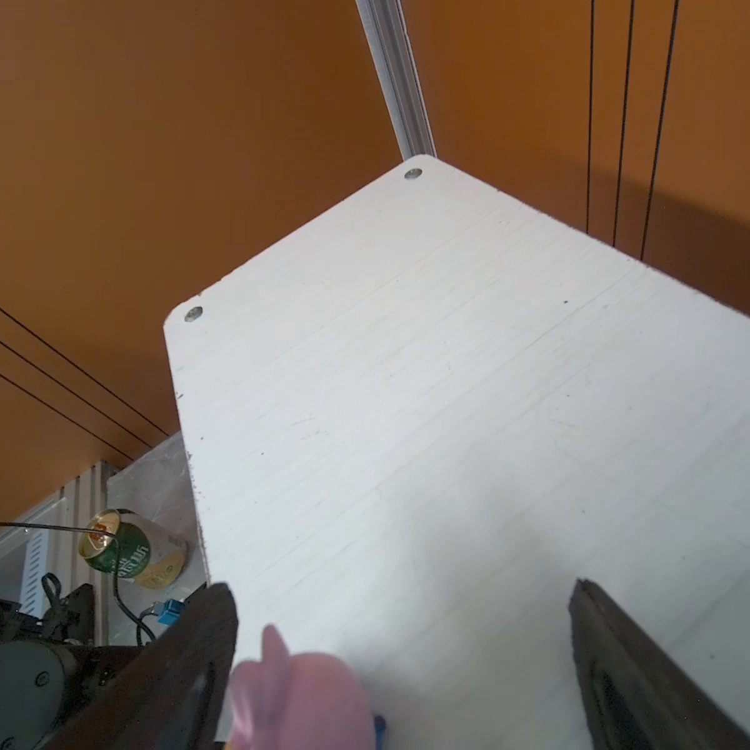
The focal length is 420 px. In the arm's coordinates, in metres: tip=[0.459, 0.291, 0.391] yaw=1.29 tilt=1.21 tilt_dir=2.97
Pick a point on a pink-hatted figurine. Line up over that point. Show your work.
Pink-hatted figurine: pixel (300, 704)
Spot straight below the gripper: (432, 634)
Gap right in the picture ≈ -0.017 m
Gap up in the picture ≈ -0.018 m
Picture right, in the arm's axes = (cos(yaw), sin(yaw)) = (cos(1.29), sin(1.29)) = (0.277, 0.961)
Picture up, in the arm's axes = (-sin(yaw), cos(yaw)) = (-0.961, 0.277)
Move = gap right * picture right + gap up * picture up = -0.017 * (0.277, 0.961) + (-0.018) * (-0.961, 0.277) = (0.013, -0.021) m
Target = tip + move = (0.459, 0.291) + (0.013, -0.021) = (0.472, 0.270) m
Distance to move = sqrt(0.013^2 + (-0.021)^2) = 0.025 m
Already lined up (within 0.02 m)? 0.025 >= 0.02, so no
